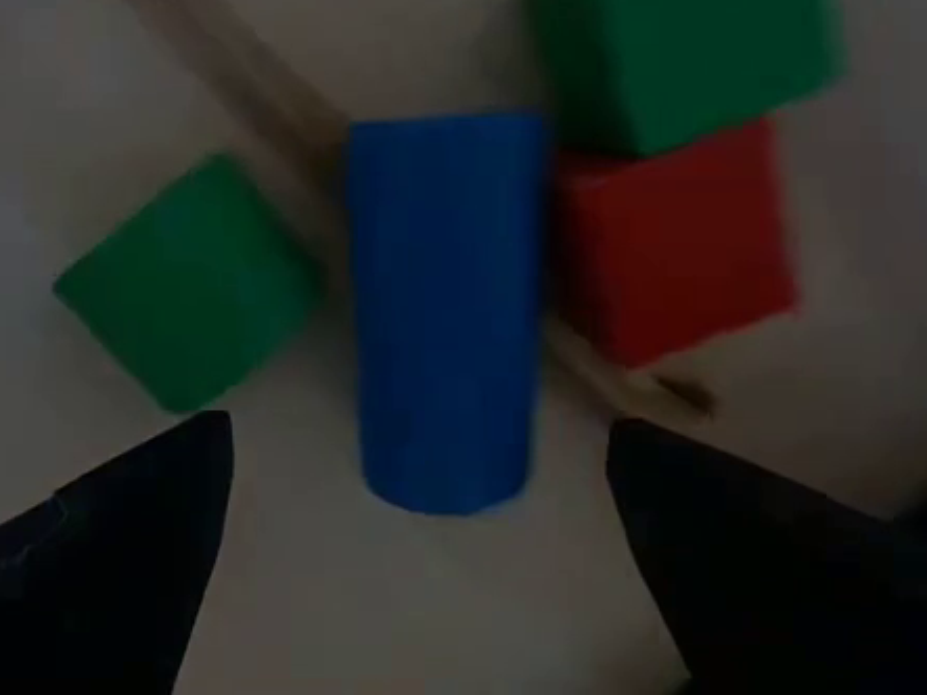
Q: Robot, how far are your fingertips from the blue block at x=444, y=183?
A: About 0.040 meters straight-line.
